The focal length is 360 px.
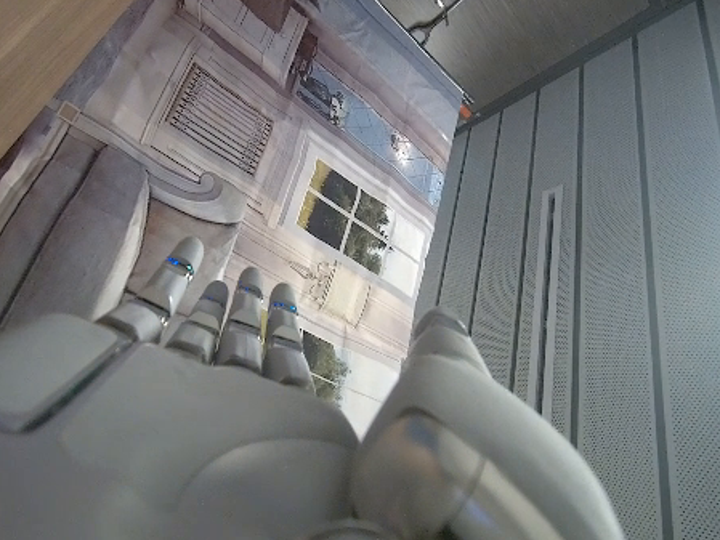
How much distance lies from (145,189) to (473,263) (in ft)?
4.26

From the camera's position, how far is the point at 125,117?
21.80 inches

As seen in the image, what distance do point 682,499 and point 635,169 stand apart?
33.57 inches

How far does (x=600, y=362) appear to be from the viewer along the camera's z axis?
1.10 metres

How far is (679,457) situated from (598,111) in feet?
3.48

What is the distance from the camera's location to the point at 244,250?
0.66 m

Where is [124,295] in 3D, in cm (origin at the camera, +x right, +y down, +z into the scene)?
(-35.9, 3.6, 49.1)

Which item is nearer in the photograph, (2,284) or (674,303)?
(2,284)

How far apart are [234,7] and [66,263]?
566 millimetres

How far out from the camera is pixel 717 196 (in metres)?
1.08

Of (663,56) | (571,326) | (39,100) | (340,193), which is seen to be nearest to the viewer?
(39,100)

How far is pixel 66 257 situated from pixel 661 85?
168.6 cm

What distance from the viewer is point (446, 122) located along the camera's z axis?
1.03 meters

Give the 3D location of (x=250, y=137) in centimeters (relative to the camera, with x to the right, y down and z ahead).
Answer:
(-22.1, -24.4, 69.4)

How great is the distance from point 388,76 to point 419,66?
0.385 ft

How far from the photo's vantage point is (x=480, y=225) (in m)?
1.62

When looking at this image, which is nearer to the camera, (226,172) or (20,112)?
(20,112)

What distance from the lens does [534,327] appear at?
4.171 feet

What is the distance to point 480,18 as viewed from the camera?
4.885ft

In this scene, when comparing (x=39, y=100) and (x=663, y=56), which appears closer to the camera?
(x=39, y=100)

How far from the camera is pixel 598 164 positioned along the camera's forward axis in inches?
53.46

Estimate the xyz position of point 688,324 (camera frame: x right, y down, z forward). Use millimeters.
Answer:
(786, 127, 1009)

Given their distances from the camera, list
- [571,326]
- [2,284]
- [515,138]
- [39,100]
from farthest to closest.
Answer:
[515,138] > [571,326] > [39,100] > [2,284]
